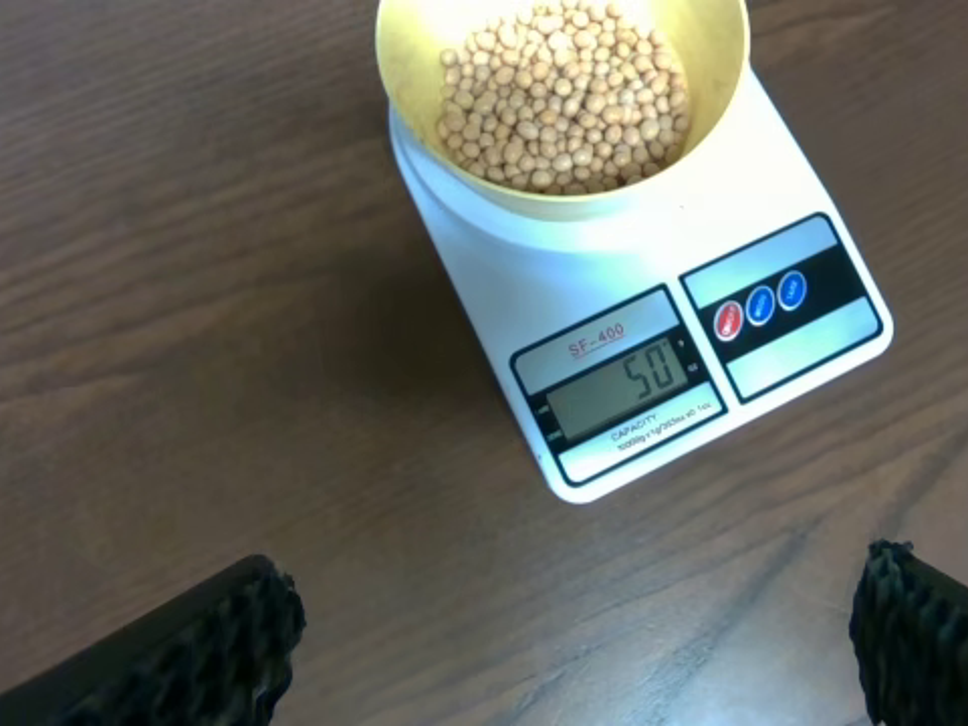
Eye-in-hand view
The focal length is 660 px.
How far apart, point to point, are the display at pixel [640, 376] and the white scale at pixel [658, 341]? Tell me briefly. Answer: ~0.015 m
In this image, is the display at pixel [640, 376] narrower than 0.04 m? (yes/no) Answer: yes
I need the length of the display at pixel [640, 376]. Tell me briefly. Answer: Maybe 0.051 m.
